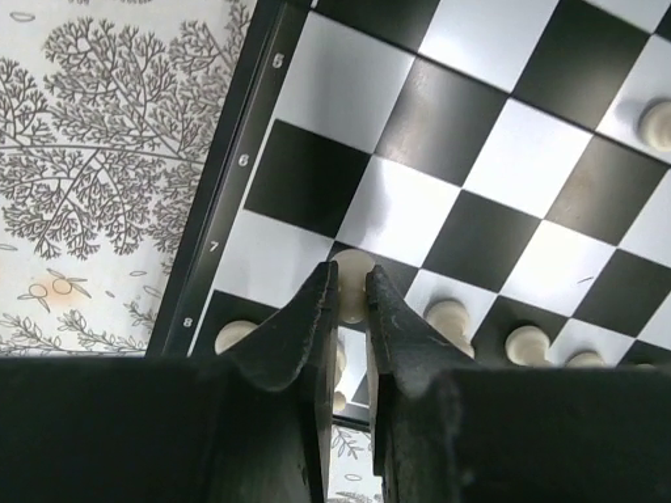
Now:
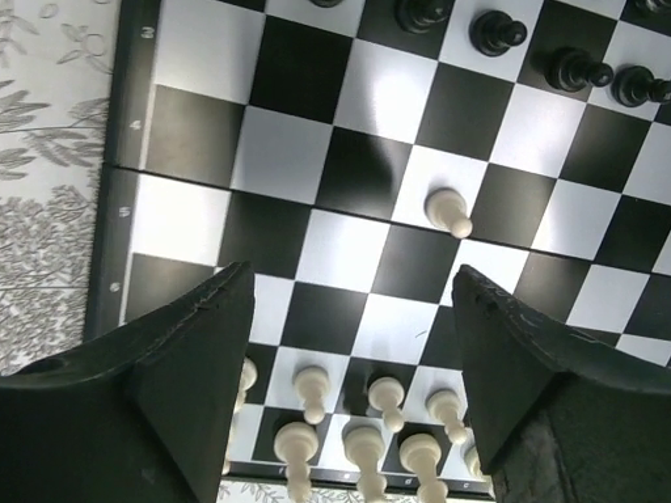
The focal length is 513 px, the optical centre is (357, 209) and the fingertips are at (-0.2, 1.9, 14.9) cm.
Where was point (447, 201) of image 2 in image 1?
out of view
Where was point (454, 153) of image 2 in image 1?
out of view
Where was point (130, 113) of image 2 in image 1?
out of view
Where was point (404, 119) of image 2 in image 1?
[650, 0]
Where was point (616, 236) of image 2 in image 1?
out of view
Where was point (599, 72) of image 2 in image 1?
out of view
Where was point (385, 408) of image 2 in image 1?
[529, 361]
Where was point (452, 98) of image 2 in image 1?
out of view
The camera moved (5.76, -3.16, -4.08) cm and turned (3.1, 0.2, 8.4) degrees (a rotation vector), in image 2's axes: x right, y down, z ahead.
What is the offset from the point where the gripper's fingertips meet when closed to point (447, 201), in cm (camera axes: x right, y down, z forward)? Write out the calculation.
In image 1: out of view, so can't triangulate
Depth ~ 19.8 cm
Right of the camera = (x - centre x) * depth / focal length = (447 - 357) * 19.8 / 513 = 3.5 cm
Down from the camera = (y - centre y) * depth / focal length = (201 - 209) * 19.8 / 513 = -0.3 cm
Offset = (right, down, depth) - fingertips = (3.5, -0.3, 19.8) - (-0.2, 1.9, 14.9) = (3.7, -2.2, 4.9) cm
Between the fingers? no
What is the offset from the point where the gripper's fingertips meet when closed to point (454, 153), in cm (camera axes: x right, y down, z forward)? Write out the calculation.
In image 1: out of view, so can't triangulate
Depth ~ 19.8 cm
Right of the camera = (x - centre x) * depth / focal length = (454 - 357) * 19.8 / 513 = 3.7 cm
Down from the camera = (y - centre y) * depth / focal length = (153 - 209) * 19.8 / 513 = -2.2 cm
Offset = (right, down, depth) - fingertips = (3.7, -2.2, 19.8) - (-0.2, 1.9, 14.9) = (3.9, -4.1, 4.9) cm
Between the fingers? no
